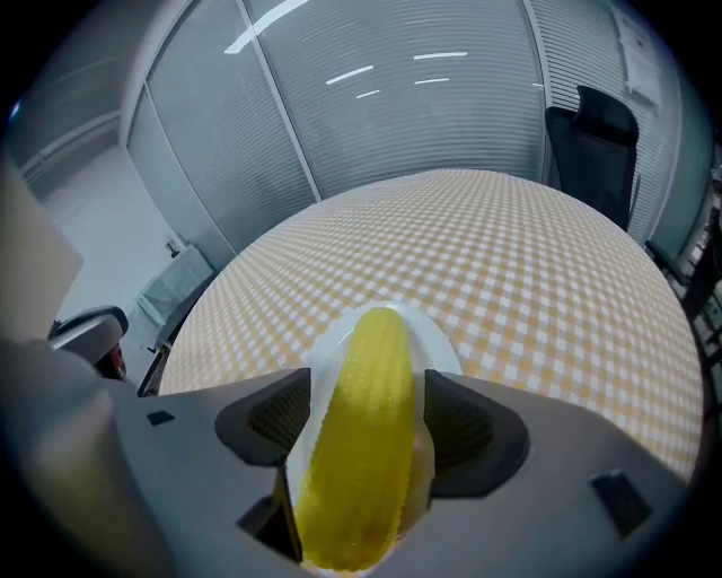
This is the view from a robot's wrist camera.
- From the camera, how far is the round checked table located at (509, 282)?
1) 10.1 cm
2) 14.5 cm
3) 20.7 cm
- 2
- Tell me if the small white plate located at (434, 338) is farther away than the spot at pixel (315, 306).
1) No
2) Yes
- 1
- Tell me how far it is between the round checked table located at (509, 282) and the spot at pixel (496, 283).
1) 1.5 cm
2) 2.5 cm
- 1
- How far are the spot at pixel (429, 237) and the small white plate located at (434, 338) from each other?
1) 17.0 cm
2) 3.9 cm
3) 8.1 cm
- 1
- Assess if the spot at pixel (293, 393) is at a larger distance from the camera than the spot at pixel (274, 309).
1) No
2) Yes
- 1
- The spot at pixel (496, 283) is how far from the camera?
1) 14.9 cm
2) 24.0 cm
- 1
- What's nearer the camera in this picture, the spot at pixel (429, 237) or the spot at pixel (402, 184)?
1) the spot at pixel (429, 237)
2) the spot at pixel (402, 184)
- 1
